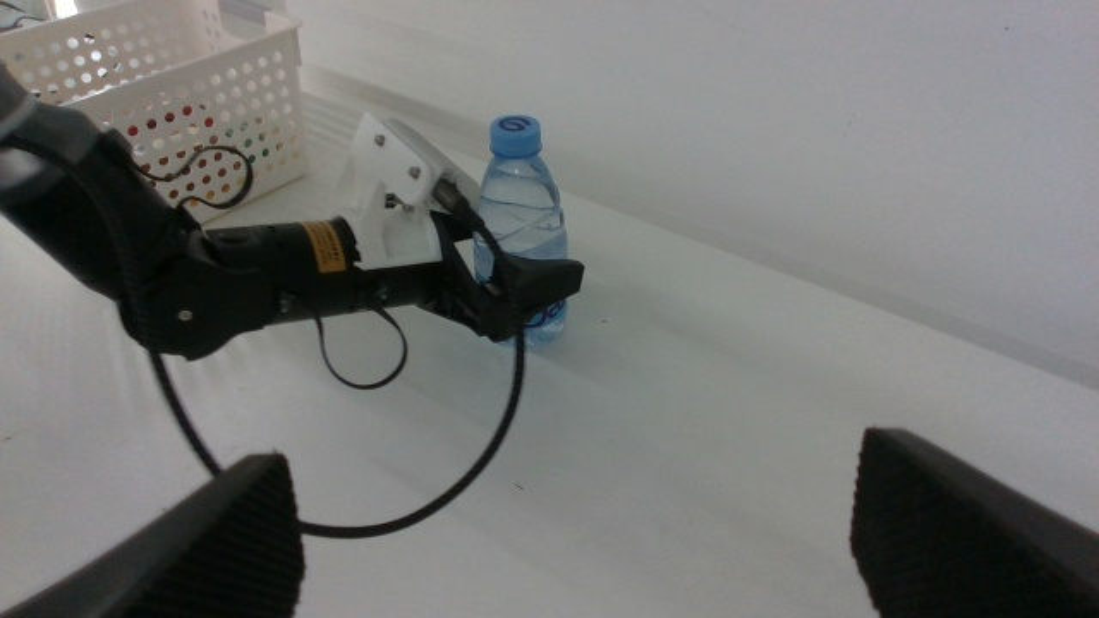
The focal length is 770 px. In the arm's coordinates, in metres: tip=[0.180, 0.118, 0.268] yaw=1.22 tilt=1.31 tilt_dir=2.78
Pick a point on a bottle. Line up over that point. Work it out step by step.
Bottle: pixel (522, 196)
Where the gripper would land: below the picture
Offset right in the picture ≈ -0.018 m
Offset up in the picture ≈ 0.369 m
Picture right, in the arm's axes = (cos(yaw), sin(yaw)) = (cos(1.22), sin(1.22)) = (0.344, 0.939)
Picture up, in the arm's axes = (-sin(yaw), cos(yaw)) = (-0.939, 0.344)
Move = offset right × picture right + offset up × picture up = -0.018 × (0.344, 0.939) + 0.369 × (-0.939, 0.344) = (-0.353, 0.110) m
New position = tip + move = (0.180, 0.118) + (-0.353, 0.110) = (-0.173, 0.228) m
Length of the move = √((-0.353)² + 0.110²) = 0.370 m
Lined up already (within 0.02 m)? 0.370 ≥ 0.02, so no
